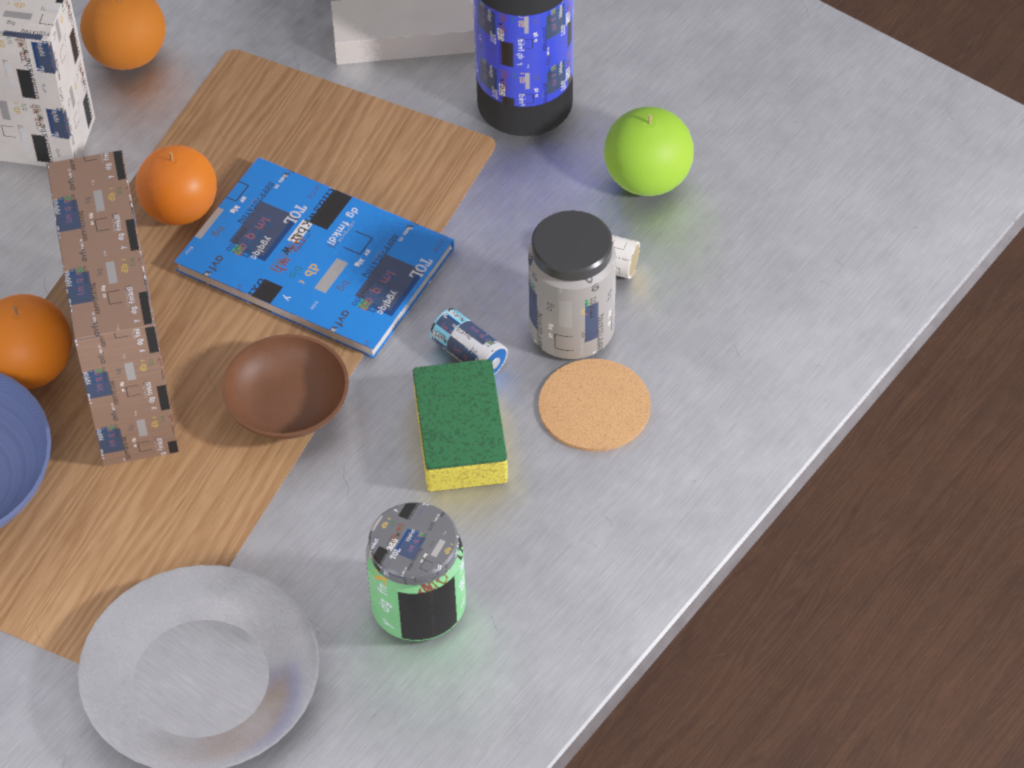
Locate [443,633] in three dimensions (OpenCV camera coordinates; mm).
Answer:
(-54, 198, 2202)

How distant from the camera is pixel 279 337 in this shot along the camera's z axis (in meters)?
2.355

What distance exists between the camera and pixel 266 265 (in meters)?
2.421

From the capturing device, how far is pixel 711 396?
2.346 metres

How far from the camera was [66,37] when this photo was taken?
7.955 ft

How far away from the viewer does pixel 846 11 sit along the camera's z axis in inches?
141.57

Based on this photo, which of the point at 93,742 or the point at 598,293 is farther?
the point at 598,293

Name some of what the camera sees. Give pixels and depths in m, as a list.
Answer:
- box (111, 308): 2.191 m
- bowl (285, 386): 2.353 m

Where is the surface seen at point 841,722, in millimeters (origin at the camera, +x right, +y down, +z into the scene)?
(352, 361, 2968)

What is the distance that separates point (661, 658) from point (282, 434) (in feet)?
2.773

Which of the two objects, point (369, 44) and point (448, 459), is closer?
point (448, 459)

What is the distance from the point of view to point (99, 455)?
7.606 ft

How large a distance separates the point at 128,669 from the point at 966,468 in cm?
128.0

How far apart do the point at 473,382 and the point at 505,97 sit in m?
0.311

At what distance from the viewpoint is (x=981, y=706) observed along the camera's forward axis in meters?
2.977

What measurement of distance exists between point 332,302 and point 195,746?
0.441 m

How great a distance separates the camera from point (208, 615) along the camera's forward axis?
2.216m
